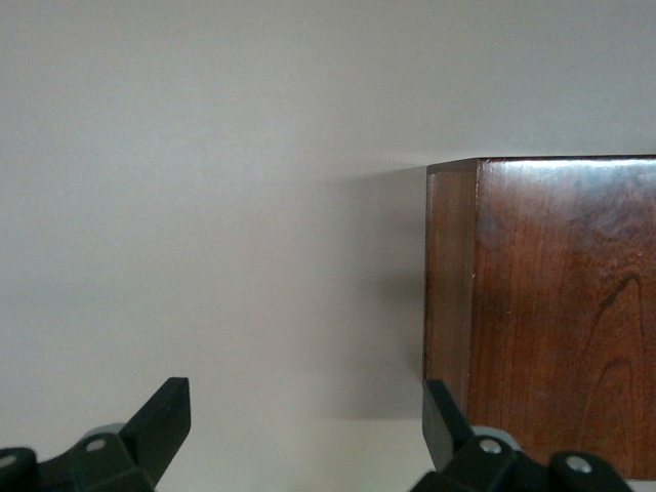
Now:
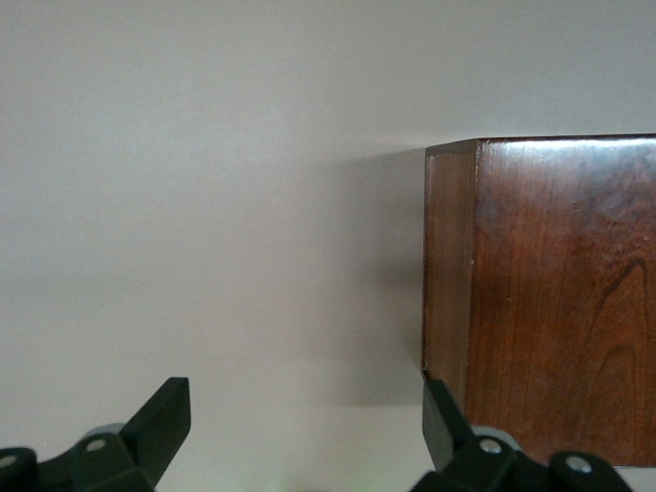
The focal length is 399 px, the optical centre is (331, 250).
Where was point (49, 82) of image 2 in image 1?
[65, 100]
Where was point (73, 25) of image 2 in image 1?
[90, 47]
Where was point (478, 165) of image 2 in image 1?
[478, 183]
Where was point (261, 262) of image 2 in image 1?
[266, 276]
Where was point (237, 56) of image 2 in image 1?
[246, 77]
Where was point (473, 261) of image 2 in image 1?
[473, 275]
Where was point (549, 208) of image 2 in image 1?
[547, 224]
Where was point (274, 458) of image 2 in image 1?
[275, 472]
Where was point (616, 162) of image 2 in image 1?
[610, 181]
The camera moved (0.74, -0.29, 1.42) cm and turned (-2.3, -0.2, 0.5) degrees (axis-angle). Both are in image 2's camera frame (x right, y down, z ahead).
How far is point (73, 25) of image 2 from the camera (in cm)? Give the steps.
Match in image 1: (90, 47)
Lens distortion: small
Without the rotation = (90, 47) rotated by (2.3, 0.2, -0.5) degrees = (85, 29)
Shift in x = 85 − 73 = 12 px
Pixels from centre = 85 − 331 = -246 px
Depth = (focal length × move right − pixels from centre × move ahead) / shift = (399 × 0.74 − (-246) × 1.42) / 12 = (295.26 − (-349.32)) / 12 = 644.58 / 12 = 53.7 cm
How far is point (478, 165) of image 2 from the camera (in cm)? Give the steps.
Match in image 1: (478, 183)
Lens distortion: small
Without the rotation = (478, 183) rotated by (2.3, 0.2, -0.5) degrees = (480, 165)
Shift in x = 480 − 478 = 2 px, too small to triangulate
Depth ≈ 36.0 cm
